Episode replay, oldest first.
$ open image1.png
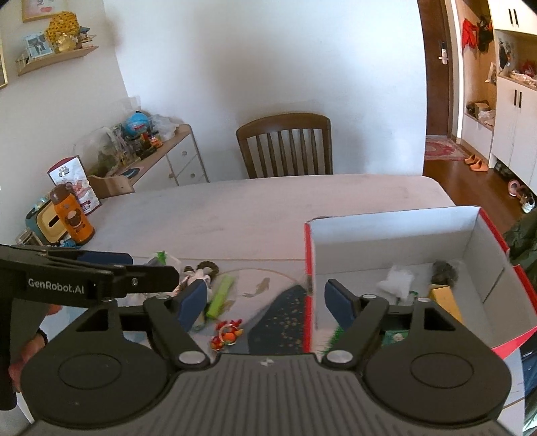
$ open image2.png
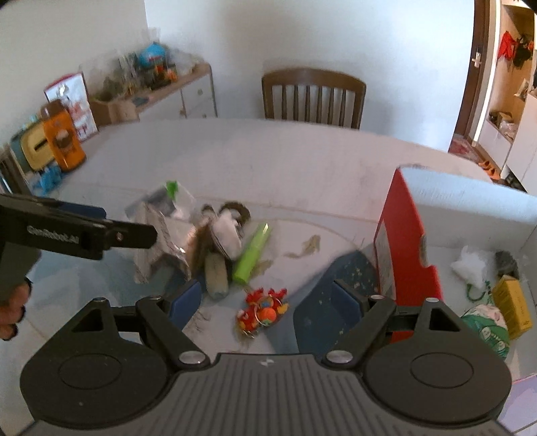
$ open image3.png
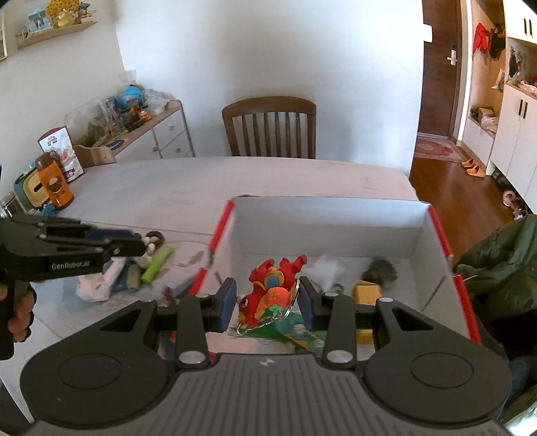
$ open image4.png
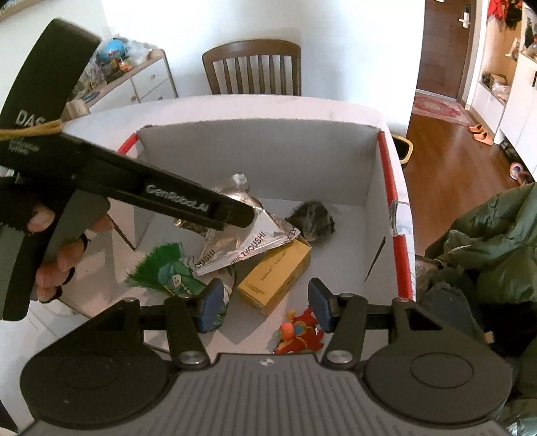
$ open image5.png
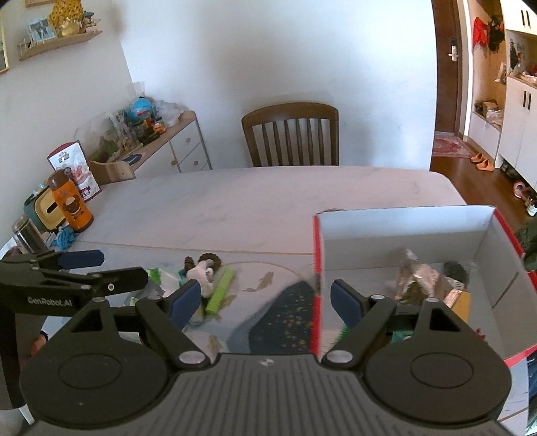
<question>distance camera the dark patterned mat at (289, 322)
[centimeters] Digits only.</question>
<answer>31.7</answer>
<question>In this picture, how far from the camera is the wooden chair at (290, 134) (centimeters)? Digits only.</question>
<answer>118.4</answer>
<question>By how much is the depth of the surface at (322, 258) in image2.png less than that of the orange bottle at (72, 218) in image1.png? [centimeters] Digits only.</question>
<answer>28.7</answer>
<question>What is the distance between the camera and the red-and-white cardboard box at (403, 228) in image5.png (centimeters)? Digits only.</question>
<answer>30.4</answer>
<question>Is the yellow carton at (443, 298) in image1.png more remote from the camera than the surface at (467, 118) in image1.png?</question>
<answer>nope</answer>
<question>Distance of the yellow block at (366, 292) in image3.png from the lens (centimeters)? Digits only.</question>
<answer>28.9</answer>
